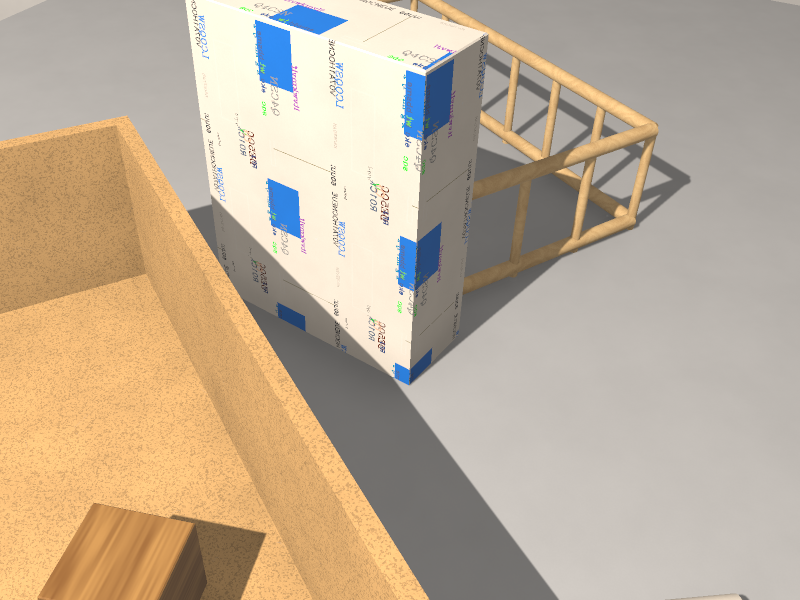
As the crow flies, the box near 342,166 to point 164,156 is thirty-two centimetres.
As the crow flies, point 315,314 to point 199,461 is twelve centimetres.
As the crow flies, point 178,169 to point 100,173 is eighteen centimetres.
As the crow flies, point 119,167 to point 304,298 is fifteen centimetres.
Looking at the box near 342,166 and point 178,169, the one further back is point 178,169.
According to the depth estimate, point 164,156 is seventy-three centimetres from the camera.
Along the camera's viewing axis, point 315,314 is fifty-five centimetres out.
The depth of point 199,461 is forty-eight centimetres.
